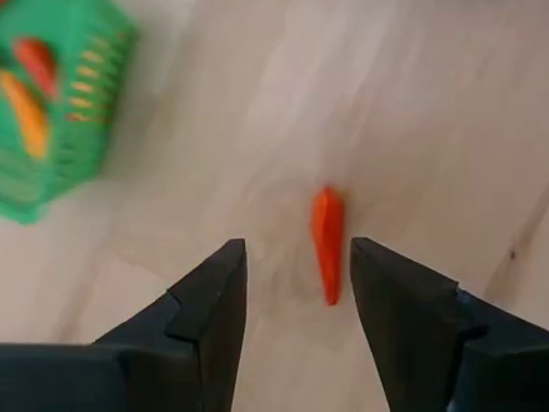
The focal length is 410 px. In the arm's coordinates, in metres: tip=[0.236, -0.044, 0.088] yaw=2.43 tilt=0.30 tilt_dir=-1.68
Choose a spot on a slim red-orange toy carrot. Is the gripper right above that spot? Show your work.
Slim red-orange toy carrot: at (328, 203)
Going straight down, the gripper lands at: (311, 211)
Offset right in the image ≈ 0.007 m
Offset up in the image ≈ 0.004 m
Image right, in the arm's axes = (cos(yaw), sin(yaw)) = (cos(2.43), sin(2.43)) = (-0.757, 0.653)
Image up, in the arm's axes = (-sin(yaw), cos(yaw)) = (-0.653, -0.757)
Move = offset right * image right + offset up * image up = 0.007 * (-0.757, 0.653) + 0.004 * (-0.653, -0.757) = (-0.008, 0.002) m
Goal = tip + move = (0.236, -0.044) + (-0.008, 0.002) = (0.228, -0.042) m
Distance to move = sqrt((-0.008)^2 + 0.002^2) = 0.008 m
Lined up (within 0.02 m)? 0.008 < 0.02, so yes
